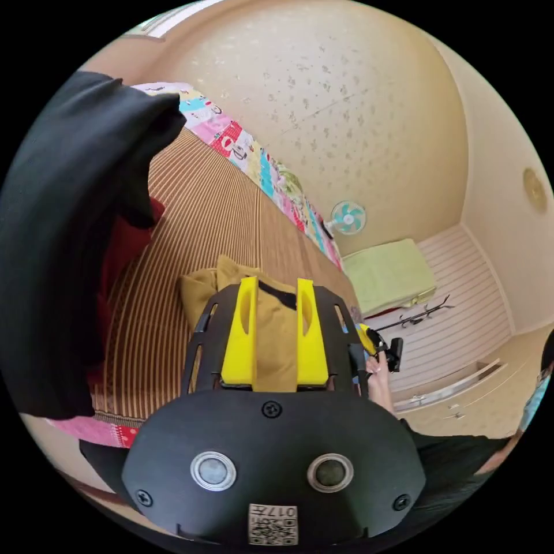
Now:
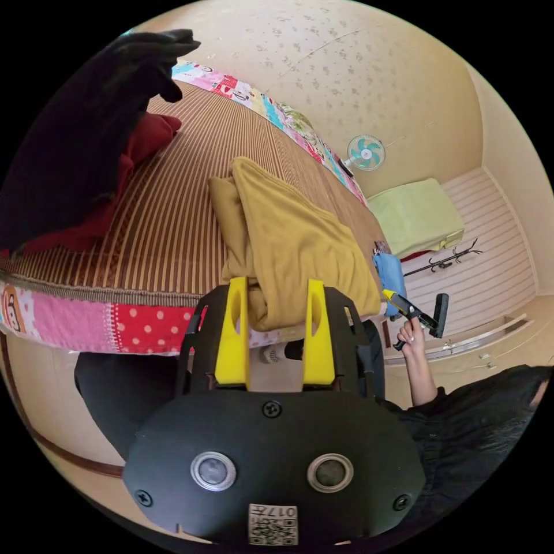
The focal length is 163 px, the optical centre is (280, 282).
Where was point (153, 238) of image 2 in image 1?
[143, 365]
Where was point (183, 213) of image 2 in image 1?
[166, 337]
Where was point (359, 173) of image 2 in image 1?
[339, 236]
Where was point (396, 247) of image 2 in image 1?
[367, 305]
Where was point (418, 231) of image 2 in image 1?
[391, 290]
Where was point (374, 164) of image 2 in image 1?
[355, 229]
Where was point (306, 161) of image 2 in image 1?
[288, 236]
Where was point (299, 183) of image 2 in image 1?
[277, 269]
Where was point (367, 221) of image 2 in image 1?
[340, 289]
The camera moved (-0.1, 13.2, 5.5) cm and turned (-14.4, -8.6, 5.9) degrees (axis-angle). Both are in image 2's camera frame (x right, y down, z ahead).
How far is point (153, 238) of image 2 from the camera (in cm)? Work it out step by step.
In image 1: (143, 365)
Lens distortion: too large to triangulate
Depth by eye ~ 14.8 cm
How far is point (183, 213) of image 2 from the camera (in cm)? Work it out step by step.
In image 1: (166, 337)
Lens distortion: too large to triangulate
Depth by eye ~ 18.1 cm
